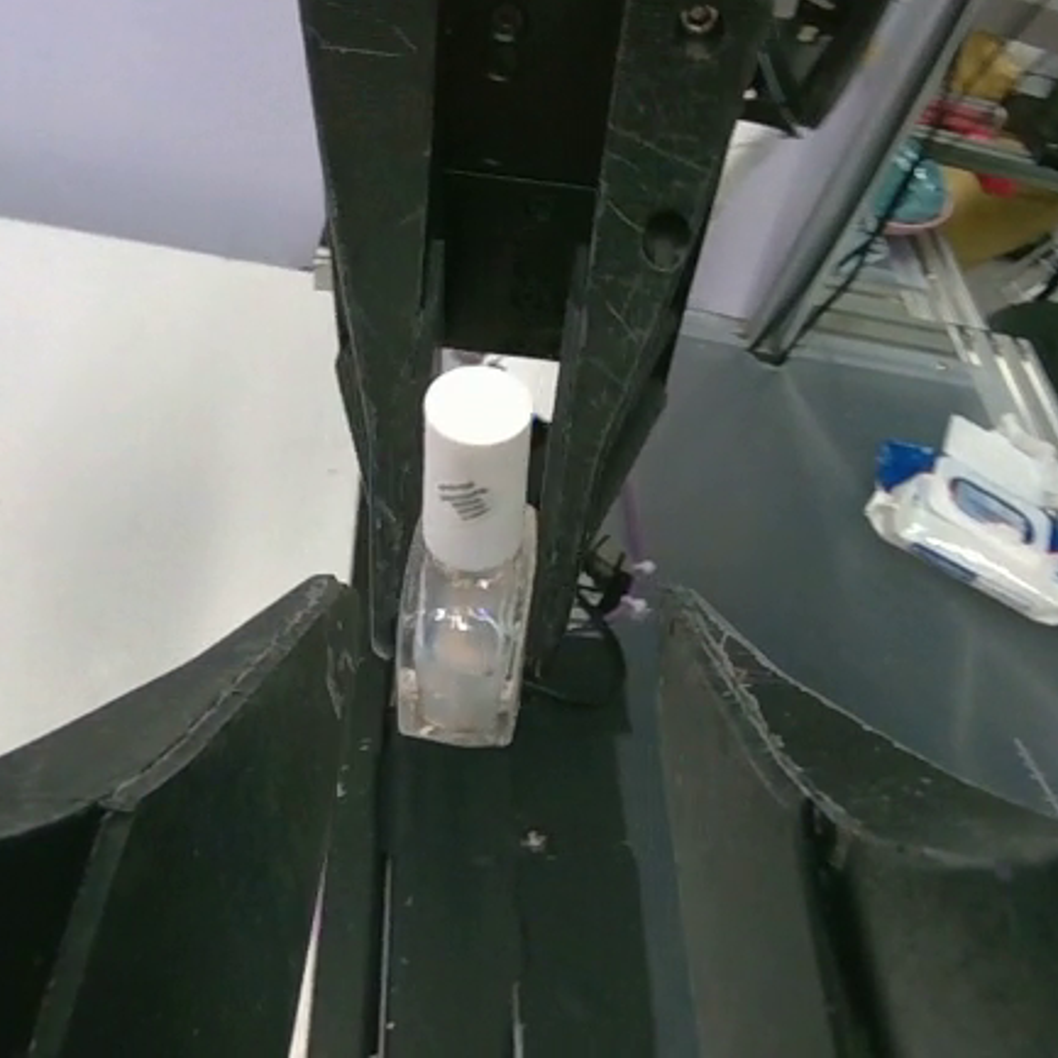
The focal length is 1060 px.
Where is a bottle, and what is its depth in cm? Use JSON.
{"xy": [475, 538], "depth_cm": 16.2}
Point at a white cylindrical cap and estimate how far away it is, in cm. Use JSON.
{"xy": [480, 404], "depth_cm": 15.1}
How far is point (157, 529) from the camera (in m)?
0.628
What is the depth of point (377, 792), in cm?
56.4
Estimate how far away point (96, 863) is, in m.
0.065
